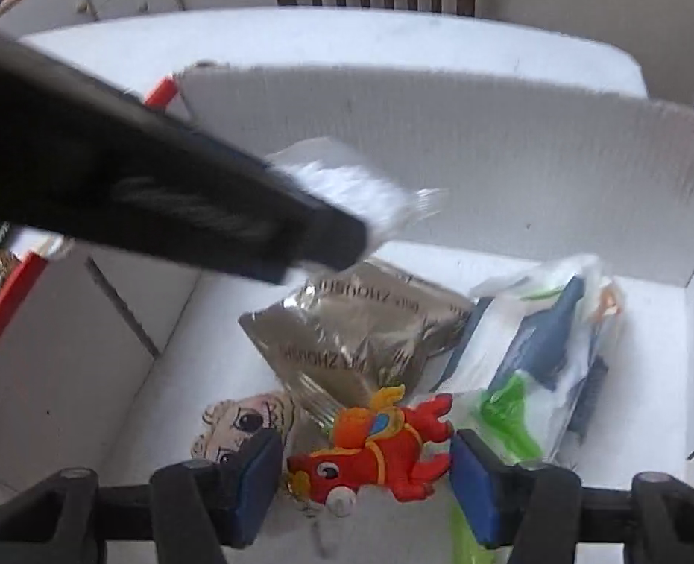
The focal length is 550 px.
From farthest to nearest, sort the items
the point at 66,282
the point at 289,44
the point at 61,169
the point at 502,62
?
the point at 289,44 > the point at 502,62 > the point at 66,282 > the point at 61,169

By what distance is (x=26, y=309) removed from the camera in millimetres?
195

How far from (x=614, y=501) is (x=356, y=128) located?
0.216m

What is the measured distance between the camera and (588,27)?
1065 millimetres

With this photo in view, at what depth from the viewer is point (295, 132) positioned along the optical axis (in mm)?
274

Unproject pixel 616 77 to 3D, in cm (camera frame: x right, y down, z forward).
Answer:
(21.8, -17.2, 39.6)

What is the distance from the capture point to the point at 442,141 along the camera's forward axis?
253 mm

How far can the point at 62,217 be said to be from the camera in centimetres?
6.7

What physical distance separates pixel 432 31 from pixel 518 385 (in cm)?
39.2

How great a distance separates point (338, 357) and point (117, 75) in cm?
44.9

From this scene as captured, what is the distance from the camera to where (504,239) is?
0.287 m

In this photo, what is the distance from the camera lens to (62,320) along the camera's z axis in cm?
21.6

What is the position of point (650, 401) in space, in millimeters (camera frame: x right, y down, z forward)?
(144, 55, 231)

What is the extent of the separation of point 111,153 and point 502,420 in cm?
15.1

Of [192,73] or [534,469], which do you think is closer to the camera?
[534,469]

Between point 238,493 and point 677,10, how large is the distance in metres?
1.285

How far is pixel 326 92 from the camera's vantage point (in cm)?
25.1

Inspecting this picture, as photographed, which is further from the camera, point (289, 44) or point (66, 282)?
point (289, 44)

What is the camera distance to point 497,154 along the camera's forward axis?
0.813 ft

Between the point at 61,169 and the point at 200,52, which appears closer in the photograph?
the point at 61,169

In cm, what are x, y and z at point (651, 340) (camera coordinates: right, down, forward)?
(15.4, 2.8, 25.0)

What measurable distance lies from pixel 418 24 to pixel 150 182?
475 millimetres

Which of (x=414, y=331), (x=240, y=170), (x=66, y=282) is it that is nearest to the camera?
(x=240, y=170)
